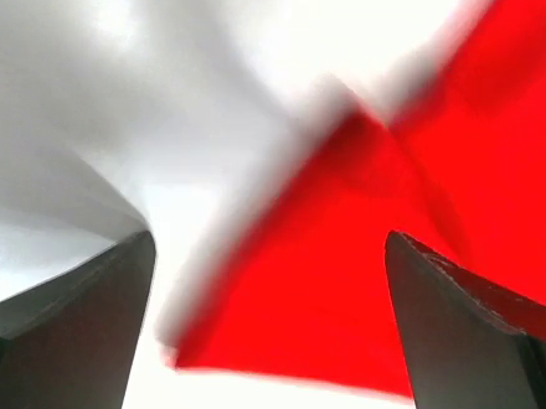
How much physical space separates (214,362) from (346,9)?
150mm

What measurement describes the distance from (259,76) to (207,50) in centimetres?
1.9

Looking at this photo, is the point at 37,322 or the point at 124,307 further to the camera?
the point at 124,307

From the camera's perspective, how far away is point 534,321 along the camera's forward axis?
8.1cm

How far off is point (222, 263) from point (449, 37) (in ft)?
0.378

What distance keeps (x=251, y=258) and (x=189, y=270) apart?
24 mm

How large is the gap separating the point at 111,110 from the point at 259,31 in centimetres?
4.7

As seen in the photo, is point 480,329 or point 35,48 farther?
point 35,48

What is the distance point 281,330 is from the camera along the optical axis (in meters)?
0.218

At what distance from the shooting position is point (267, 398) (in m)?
0.249

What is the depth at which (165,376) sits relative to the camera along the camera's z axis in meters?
0.199

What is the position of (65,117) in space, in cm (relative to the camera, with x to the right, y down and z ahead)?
(-5.4, -2.2, 12.4)

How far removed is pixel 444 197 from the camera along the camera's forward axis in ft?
0.691

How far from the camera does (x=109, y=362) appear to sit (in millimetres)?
113

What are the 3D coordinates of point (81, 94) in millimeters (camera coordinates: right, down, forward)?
(-49, -28, 123)

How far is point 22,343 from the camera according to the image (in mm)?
75

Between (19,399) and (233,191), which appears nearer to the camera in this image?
(19,399)

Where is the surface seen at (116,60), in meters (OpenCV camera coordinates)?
(-0.040, -0.037, 0.122)

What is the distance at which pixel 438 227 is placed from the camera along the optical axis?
0.715ft

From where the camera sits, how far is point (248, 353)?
0.715ft

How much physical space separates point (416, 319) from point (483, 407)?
0.038 m

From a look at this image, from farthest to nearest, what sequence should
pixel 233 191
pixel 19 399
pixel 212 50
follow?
1. pixel 233 191
2. pixel 212 50
3. pixel 19 399

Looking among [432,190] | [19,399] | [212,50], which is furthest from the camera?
[432,190]
